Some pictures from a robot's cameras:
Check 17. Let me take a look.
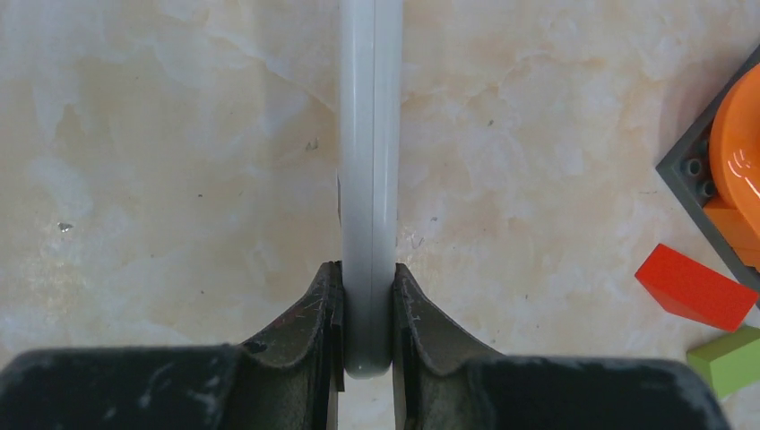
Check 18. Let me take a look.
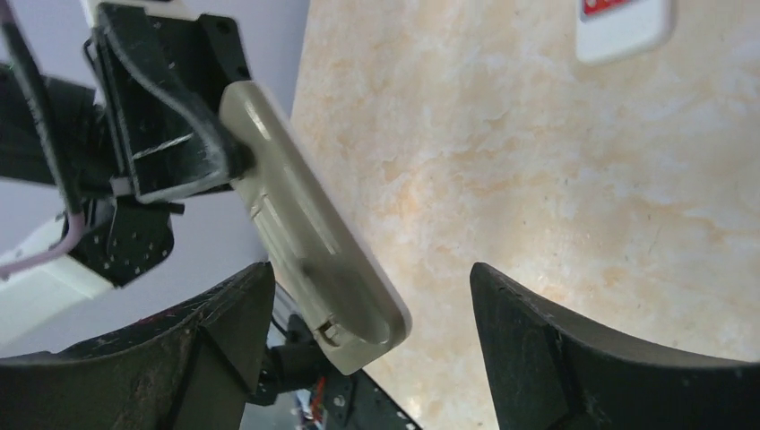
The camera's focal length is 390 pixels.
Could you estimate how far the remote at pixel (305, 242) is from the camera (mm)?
151 mm.

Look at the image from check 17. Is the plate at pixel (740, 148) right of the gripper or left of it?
Right.

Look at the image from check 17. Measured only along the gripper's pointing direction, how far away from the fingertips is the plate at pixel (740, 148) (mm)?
71 mm.

